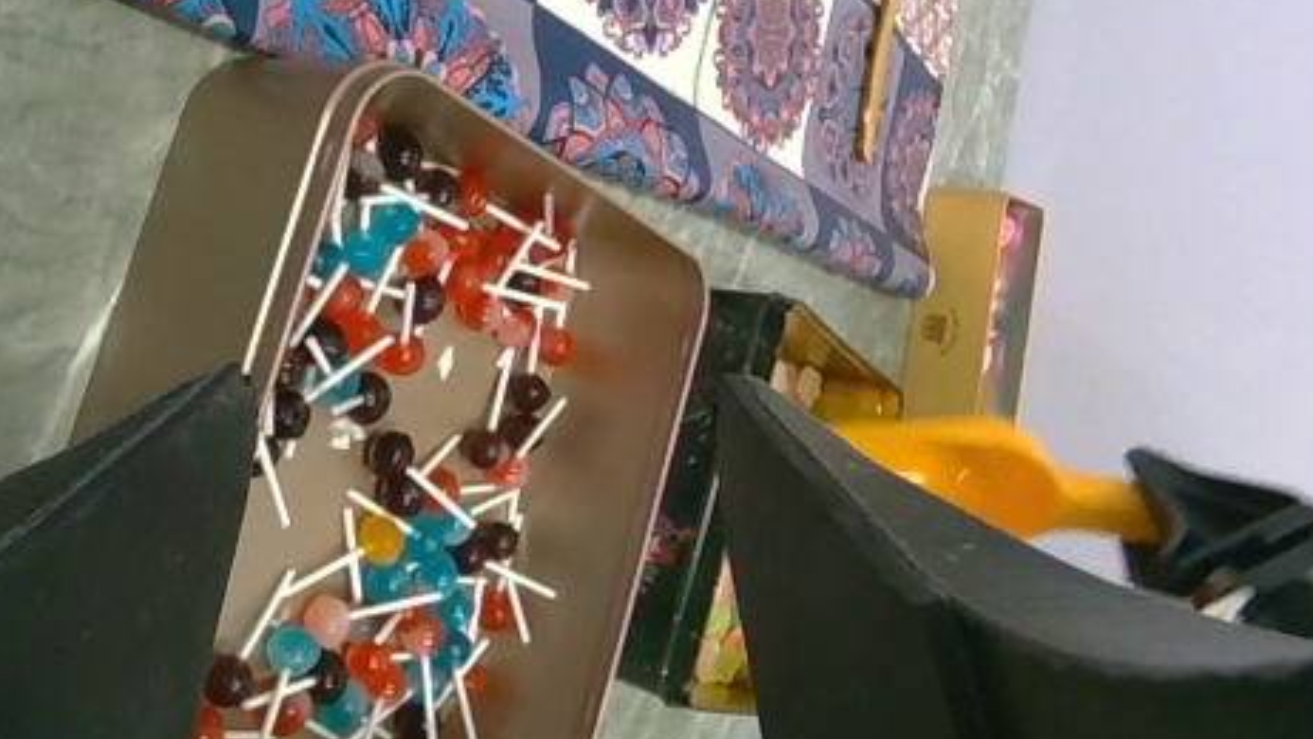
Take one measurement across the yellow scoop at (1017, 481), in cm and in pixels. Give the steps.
Real span ≈ 12.0 cm
Edge pixels: (894, 420), (1138, 542)
Apparent span = √((1138 − 894)² + (542 − 420)²) = 273 px
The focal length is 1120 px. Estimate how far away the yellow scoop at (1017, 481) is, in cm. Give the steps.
Distance from the camera = focal length × real span / apparent span = 1120 × 12.0 / 273 = 49.2 cm
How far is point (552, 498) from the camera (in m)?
0.404
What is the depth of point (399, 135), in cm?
32.3
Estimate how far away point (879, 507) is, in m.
0.096
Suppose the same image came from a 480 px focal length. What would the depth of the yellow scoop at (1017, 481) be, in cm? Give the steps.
Distance from the camera = focal length × real span / apparent span = 480 × 12.0 / 273 = 21.1 cm
